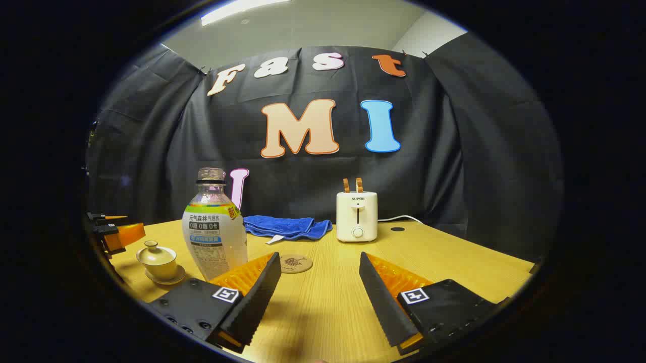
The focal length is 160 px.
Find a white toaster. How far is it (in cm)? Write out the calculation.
Position in the image: (355, 203)
Opposite edges: (336, 216), (377, 216)
Apparent size = 377 - 336 = 41 px
Real size ≈ 12.3 cm
Depth = focal length · real size / apparent size = 160 · 12.3 / 41 = 48.0 cm
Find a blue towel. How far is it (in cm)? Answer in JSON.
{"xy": [265, 226], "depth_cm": 58.4}
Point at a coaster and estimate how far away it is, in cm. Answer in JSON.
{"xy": [297, 263], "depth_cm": 33.3}
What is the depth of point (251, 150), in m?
0.758
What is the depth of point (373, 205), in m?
0.451
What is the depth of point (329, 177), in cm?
72.7
